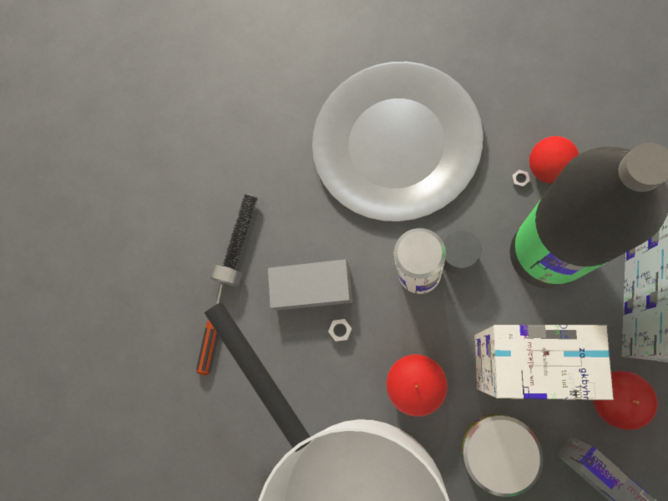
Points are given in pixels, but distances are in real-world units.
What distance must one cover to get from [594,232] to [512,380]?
14.6cm

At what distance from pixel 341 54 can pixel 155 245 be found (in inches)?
14.59

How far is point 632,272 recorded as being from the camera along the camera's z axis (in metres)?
0.63

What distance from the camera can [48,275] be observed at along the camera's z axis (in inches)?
30.29

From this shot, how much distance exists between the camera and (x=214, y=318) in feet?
1.88

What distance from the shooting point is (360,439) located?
2.162 ft

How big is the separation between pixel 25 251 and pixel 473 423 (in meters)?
0.65

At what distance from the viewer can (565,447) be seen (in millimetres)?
616

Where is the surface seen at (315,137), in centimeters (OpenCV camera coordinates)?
(-2.5, -15.1, 73.3)

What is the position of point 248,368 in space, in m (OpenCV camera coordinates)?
(-0.088, 0.122, 0.567)

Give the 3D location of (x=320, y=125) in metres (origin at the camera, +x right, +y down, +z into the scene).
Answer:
(-0.018, -0.167, 0.736)

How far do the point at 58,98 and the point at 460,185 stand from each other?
1.990 ft

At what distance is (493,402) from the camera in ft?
2.13

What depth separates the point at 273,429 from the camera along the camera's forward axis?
68.1 cm

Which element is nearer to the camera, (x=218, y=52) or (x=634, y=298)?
(x=634, y=298)

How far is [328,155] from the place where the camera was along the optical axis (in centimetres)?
72.9

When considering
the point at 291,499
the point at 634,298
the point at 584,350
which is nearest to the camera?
the point at 584,350

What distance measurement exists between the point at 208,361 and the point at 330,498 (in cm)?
22.1

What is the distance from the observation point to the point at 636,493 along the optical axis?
52.7 cm

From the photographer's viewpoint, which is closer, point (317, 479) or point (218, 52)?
point (317, 479)

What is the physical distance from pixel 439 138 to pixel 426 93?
6.4cm

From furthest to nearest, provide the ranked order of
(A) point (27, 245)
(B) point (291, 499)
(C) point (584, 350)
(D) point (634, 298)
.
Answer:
1. (A) point (27, 245)
2. (B) point (291, 499)
3. (D) point (634, 298)
4. (C) point (584, 350)
